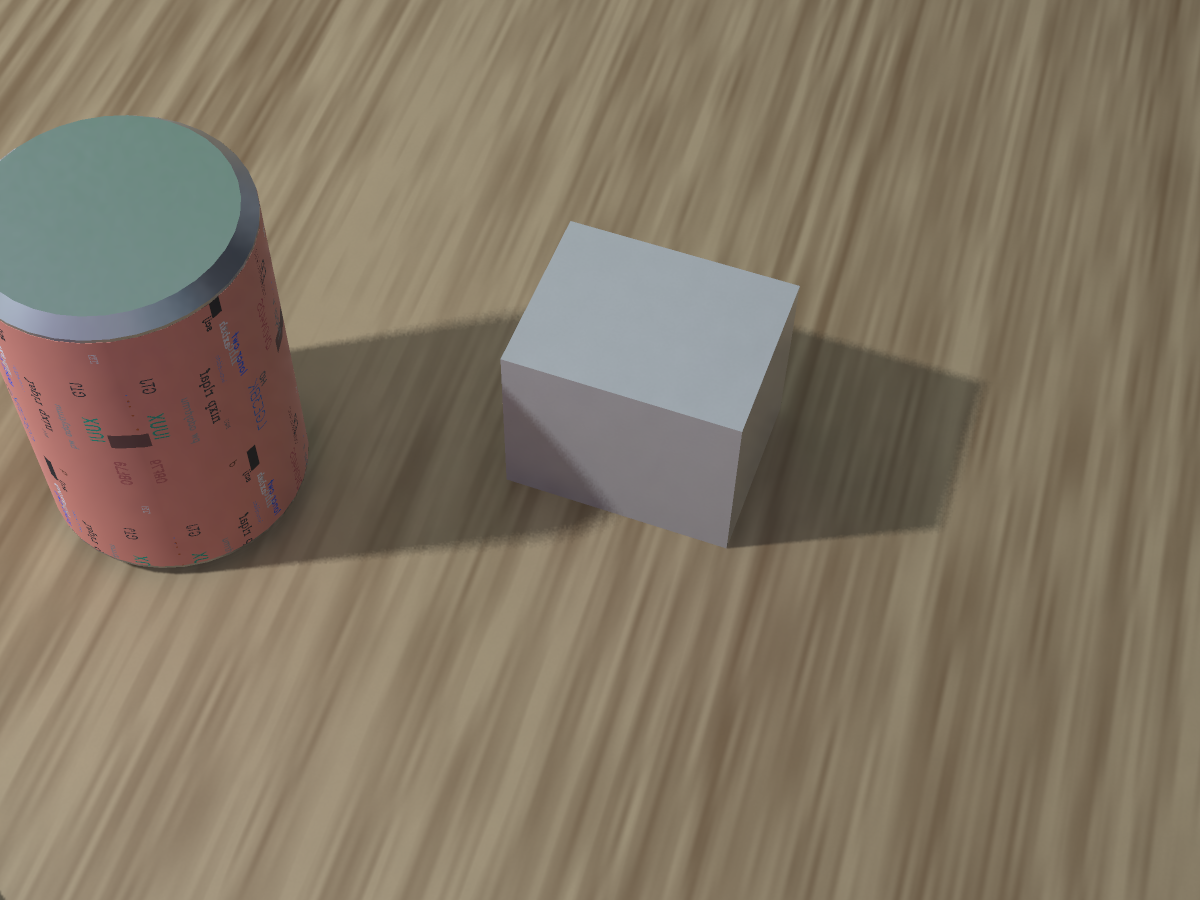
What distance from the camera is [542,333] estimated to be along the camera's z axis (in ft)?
1.60

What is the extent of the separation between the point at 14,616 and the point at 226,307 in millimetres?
125

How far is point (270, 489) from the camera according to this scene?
502mm

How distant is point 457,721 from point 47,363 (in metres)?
0.14

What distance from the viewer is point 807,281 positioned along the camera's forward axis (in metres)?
0.57

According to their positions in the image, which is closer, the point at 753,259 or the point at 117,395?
the point at 117,395

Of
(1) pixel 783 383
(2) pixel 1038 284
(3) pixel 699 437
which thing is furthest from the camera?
(2) pixel 1038 284

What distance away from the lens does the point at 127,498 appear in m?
0.48

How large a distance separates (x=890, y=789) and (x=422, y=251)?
0.23 m

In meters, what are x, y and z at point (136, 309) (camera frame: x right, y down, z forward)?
(-0.109, -0.033, 0.423)

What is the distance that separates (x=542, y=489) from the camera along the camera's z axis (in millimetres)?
527

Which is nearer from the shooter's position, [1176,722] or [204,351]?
[204,351]

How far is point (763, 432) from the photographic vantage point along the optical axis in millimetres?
520

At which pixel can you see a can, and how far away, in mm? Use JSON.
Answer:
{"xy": [147, 339], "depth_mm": 427}

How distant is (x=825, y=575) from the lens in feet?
1.68

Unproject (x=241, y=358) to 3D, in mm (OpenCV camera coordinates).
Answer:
(-90, -23, 455)

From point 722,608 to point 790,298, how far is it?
0.09 m

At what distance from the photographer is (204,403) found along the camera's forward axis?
45.5 cm
